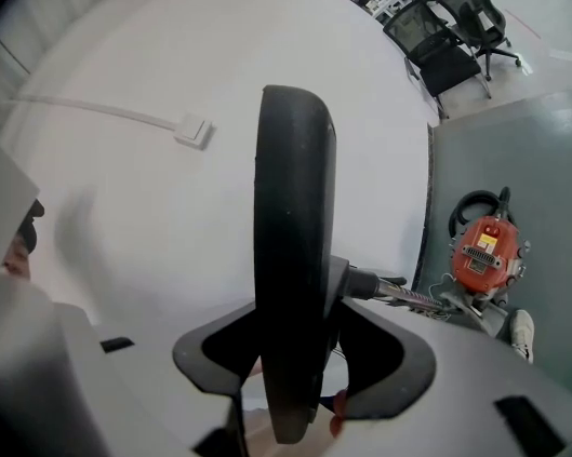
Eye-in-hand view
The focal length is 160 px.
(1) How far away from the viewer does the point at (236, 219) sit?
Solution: about 20 inches
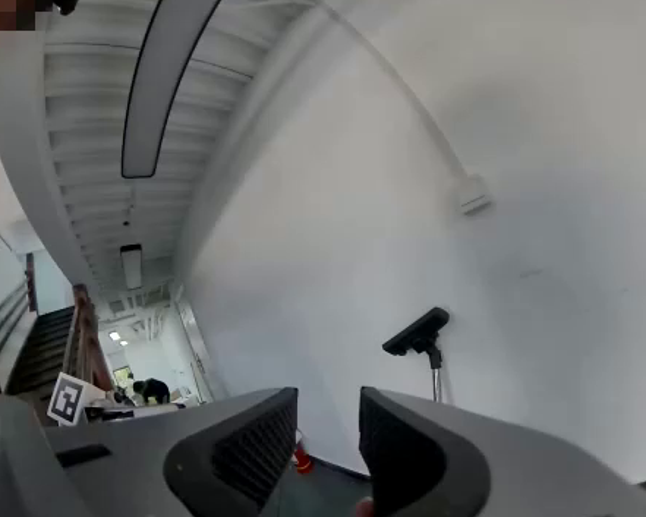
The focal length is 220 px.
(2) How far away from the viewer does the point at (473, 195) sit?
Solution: about 21 inches
